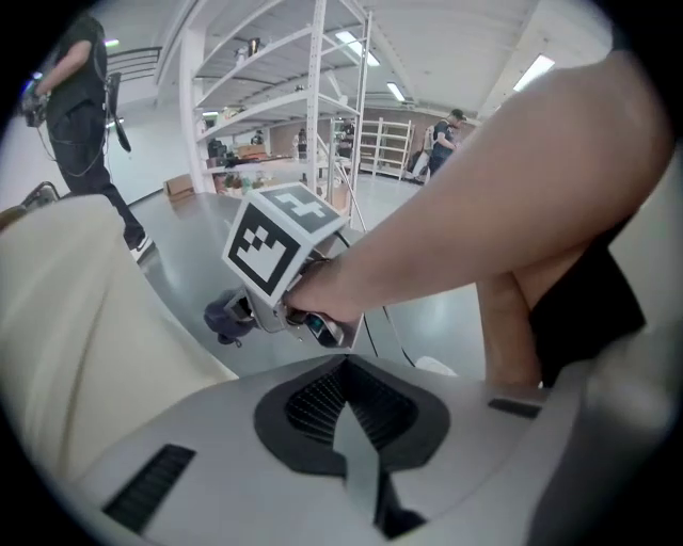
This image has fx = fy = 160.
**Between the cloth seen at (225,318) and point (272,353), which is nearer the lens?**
cloth seen at (225,318)

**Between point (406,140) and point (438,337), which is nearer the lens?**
point (438,337)

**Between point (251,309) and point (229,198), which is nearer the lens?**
point (251,309)

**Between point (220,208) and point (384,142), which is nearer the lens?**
point (220,208)

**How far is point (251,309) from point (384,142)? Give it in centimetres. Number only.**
623.3

